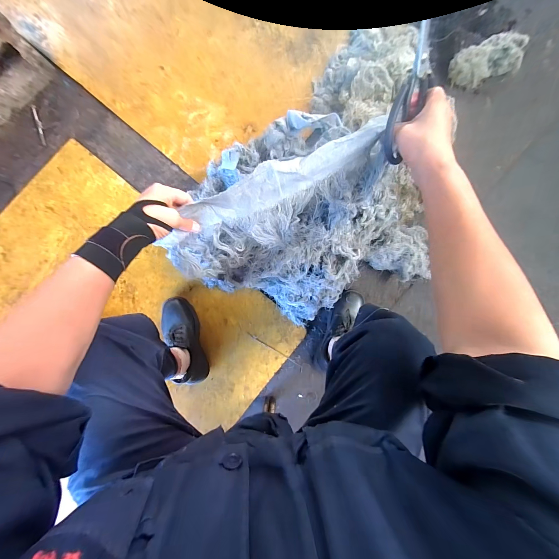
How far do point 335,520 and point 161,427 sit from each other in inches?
12.81

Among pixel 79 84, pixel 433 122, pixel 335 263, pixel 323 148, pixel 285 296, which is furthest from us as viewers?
pixel 79 84

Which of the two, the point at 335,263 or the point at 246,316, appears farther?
the point at 246,316

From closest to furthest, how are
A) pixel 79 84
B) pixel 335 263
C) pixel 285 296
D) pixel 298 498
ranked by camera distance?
pixel 298 498
pixel 335 263
pixel 285 296
pixel 79 84

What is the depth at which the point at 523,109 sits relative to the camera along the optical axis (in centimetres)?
88.9

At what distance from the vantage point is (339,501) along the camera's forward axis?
0.620ft

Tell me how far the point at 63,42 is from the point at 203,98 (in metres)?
0.487

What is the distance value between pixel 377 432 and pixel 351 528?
0.294 feet

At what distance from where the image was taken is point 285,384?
803 millimetres

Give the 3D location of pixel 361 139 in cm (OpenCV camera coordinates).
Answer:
(11.9, -20.3, 37.3)

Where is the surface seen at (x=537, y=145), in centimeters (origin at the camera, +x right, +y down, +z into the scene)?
(87.6, -45.7, 87.3)

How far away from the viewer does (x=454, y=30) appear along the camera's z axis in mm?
849

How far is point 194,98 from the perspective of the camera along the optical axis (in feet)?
2.839

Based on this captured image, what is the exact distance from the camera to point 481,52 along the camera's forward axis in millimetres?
847

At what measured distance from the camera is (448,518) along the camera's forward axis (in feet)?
0.564

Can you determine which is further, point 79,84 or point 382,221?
point 79,84

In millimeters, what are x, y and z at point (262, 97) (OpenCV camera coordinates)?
(-56, -616, 868)

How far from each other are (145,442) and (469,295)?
0.472m

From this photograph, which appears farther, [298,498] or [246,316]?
[246,316]

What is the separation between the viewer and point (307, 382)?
79.8 cm

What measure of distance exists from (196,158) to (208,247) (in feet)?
1.687

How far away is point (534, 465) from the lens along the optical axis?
6.22 inches
